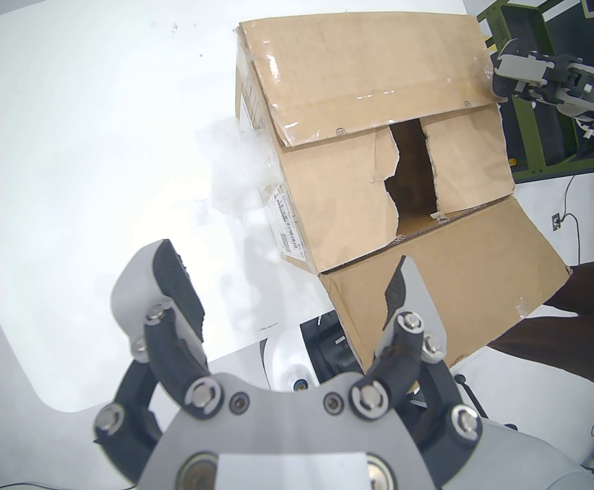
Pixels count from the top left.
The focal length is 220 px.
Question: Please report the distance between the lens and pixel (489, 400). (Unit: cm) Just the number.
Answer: 141.1

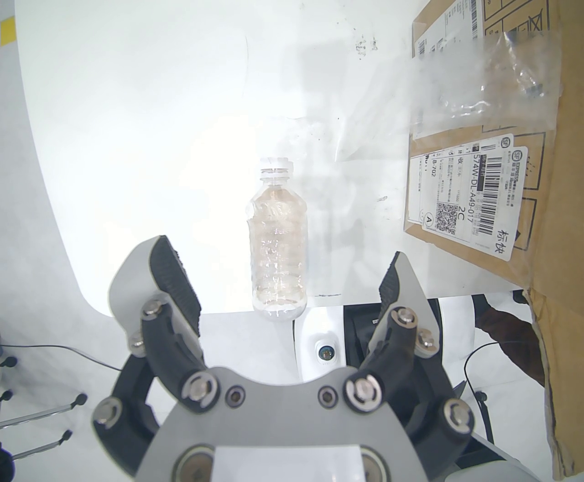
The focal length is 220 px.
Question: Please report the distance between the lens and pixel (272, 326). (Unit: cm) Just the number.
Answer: 105.1

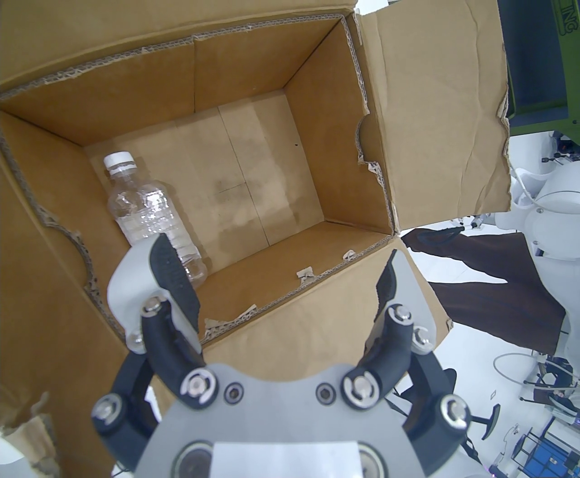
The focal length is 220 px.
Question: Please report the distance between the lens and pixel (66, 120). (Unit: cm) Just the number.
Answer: 17.8

